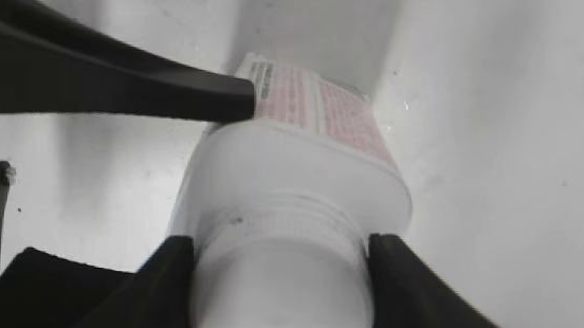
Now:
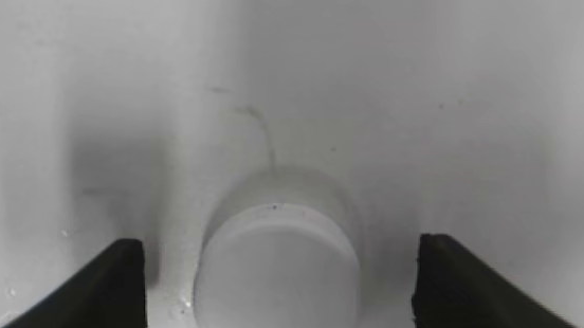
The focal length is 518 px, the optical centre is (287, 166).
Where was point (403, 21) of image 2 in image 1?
out of view
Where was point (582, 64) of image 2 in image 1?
out of view
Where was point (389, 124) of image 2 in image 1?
out of view
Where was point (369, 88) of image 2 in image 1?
out of view
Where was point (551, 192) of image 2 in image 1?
out of view
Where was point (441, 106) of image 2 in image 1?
out of view
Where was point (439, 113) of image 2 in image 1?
out of view
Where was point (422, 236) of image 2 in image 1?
on the gripper
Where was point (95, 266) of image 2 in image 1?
on the gripper
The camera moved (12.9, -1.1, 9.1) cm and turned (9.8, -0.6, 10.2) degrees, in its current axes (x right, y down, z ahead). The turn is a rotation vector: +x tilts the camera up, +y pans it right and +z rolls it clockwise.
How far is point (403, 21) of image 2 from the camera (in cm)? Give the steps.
In image 1: out of view, so can't triangulate
Depth by eye ≈ 11.3 cm
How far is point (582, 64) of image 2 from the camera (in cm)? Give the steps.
In image 1: out of view, so can't triangulate
Depth by eye ≈ 11.6 cm
